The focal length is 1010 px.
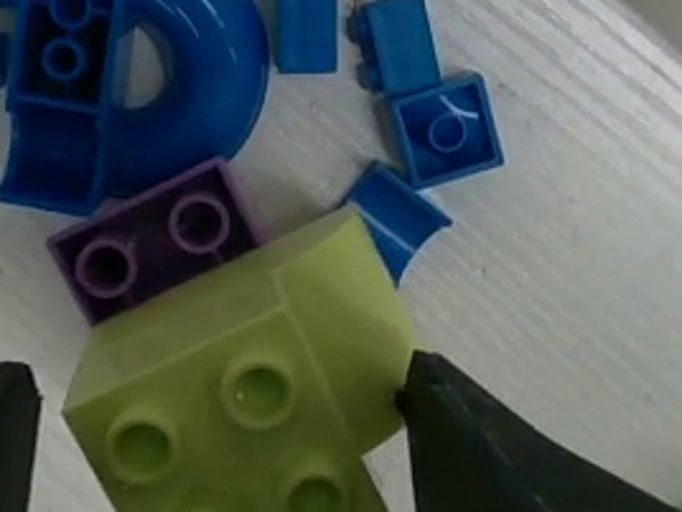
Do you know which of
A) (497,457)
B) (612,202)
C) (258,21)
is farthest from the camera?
(612,202)

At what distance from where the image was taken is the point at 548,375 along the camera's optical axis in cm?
18.9

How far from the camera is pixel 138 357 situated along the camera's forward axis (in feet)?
0.432

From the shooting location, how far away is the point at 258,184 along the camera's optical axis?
0.582 feet

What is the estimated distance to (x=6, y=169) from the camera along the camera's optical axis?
6.30 inches

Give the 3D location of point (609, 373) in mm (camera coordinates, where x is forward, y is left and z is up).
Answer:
(190, -49, -22)

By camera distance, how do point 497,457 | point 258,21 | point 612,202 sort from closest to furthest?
point 497,457
point 258,21
point 612,202

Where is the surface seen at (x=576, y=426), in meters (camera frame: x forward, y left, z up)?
(0.193, -0.044, -0.032)

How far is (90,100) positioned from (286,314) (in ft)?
0.178

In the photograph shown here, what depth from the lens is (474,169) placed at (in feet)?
0.555

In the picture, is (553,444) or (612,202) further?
(612,202)

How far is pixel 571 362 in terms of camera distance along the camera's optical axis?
0.189 meters

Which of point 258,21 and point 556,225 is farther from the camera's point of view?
point 556,225

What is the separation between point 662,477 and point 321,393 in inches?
3.77

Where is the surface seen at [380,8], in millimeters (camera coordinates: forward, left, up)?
(164, -6, 40)

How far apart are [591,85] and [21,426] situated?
10.9 centimetres

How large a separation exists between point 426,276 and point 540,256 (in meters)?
0.021

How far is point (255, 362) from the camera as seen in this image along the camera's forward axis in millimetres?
125

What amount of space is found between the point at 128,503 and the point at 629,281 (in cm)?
10.2

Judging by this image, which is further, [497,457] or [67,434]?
[67,434]

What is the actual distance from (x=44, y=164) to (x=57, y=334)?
0.037m

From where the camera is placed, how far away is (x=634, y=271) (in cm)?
18.5

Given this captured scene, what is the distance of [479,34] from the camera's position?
0.173 m
